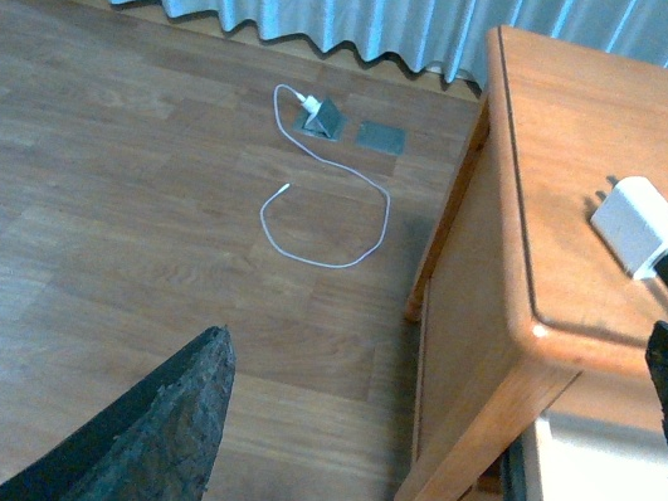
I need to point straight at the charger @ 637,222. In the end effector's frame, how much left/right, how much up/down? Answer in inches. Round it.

Right: 5 inches and down: 2 inches

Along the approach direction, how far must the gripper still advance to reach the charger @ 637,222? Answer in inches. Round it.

7 inches

